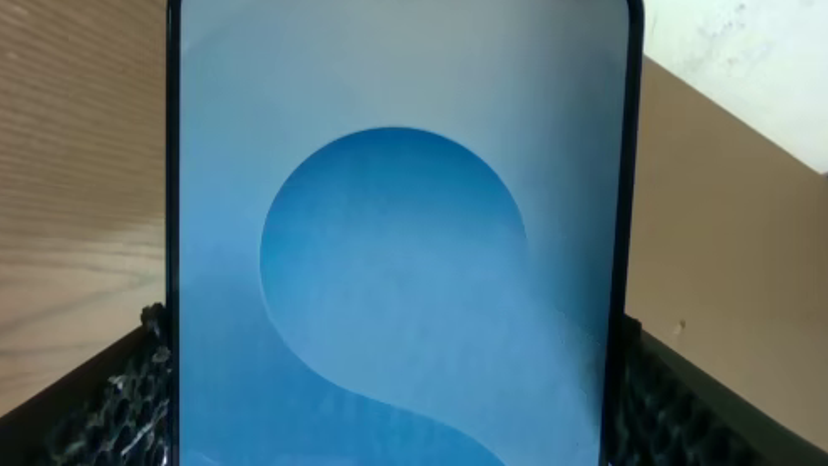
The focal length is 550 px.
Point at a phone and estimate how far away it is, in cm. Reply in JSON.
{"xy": [403, 82], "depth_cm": 8.9}
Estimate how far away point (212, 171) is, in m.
0.089
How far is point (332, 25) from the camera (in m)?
0.088
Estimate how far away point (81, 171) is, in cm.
24.1
